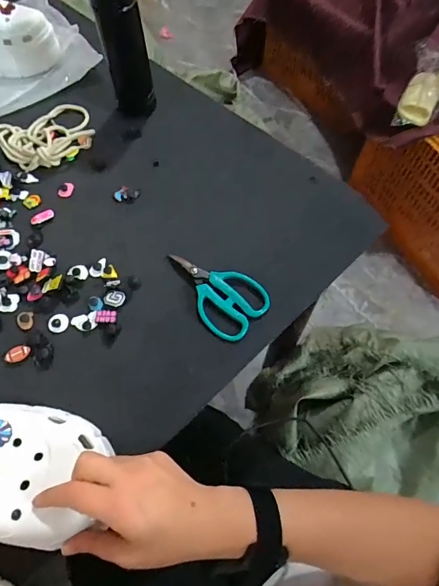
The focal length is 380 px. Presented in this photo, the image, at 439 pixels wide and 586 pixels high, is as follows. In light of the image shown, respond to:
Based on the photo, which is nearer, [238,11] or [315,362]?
[315,362]

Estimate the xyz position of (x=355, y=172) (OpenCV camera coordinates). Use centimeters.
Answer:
(51.5, -45.6, 145.6)

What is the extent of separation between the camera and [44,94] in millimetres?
682

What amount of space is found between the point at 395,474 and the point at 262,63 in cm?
193.5

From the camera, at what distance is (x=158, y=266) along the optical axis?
0.511 m

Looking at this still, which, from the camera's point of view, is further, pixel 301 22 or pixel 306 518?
pixel 301 22

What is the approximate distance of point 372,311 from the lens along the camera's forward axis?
1293mm

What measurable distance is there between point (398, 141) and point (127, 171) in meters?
1.061

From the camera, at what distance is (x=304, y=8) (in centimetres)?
161.0

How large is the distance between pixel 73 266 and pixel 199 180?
0.230m

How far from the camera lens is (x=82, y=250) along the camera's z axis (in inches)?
20.80

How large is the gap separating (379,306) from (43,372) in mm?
1110

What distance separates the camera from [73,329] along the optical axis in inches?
18.81

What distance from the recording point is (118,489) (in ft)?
0.989

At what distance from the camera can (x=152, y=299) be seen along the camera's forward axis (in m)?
0.488

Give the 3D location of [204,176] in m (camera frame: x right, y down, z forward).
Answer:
(-0.024, -0.180, 0.594)

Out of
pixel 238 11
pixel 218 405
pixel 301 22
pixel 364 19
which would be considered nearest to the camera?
pixel 218 405

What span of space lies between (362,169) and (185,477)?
4.474 ft

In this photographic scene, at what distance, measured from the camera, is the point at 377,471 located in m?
0.821

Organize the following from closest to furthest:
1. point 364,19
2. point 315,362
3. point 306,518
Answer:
point 306,518, point 315,362, point 364,19

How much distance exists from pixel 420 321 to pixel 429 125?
60.2 centimetres

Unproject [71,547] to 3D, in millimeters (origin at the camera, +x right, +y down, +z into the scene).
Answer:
(-122, 210, 316)

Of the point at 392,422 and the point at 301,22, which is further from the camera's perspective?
the point at 301,22
